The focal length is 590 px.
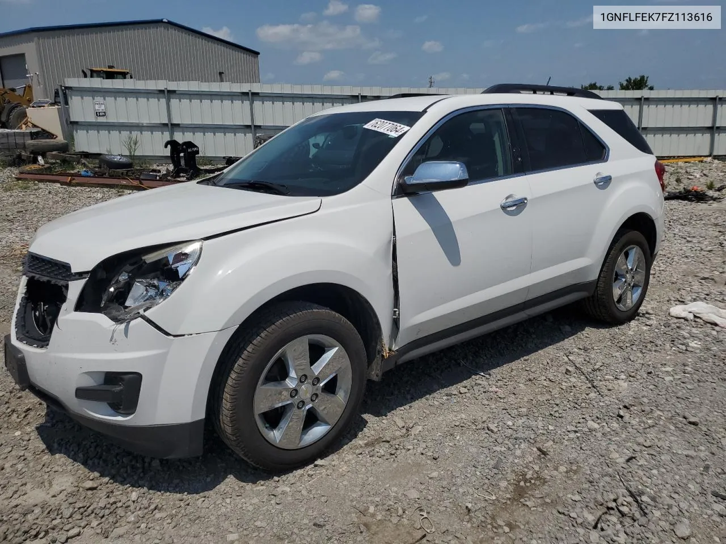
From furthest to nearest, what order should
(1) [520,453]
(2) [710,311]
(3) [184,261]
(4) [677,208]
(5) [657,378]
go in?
(4) [677,208] → (2) [710,311] → (5) [657,378] → (1) [520,453] → (3) [184,261]

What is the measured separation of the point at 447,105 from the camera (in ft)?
11.6

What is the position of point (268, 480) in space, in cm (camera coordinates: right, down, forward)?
(-46, 102, 287)

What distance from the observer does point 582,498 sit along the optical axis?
269 cm

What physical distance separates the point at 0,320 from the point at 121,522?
9.57 ft

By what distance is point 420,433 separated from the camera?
3.27m

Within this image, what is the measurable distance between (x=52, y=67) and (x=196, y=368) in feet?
126

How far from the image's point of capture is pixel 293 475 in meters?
2.90

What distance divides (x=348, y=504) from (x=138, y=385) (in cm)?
107

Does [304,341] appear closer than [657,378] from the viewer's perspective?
Yes

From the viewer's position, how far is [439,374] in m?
3.98

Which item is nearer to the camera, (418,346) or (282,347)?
(282,347)

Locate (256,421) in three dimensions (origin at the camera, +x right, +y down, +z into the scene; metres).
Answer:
(-0.48, 0.68, 2.67)

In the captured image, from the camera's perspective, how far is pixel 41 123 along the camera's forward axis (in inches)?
683

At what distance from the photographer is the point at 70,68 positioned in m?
35.0

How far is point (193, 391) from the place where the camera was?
2.50m

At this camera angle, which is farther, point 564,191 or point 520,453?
point 564,191

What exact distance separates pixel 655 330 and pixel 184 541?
3.86m

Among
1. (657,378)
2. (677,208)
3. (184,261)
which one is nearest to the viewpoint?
(184,261)

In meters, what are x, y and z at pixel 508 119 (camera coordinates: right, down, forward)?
(0.95, -1.00, 3.85)

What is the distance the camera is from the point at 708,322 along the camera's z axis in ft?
15.7

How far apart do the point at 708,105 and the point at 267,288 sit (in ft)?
62.0

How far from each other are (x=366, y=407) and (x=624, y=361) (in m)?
1.92
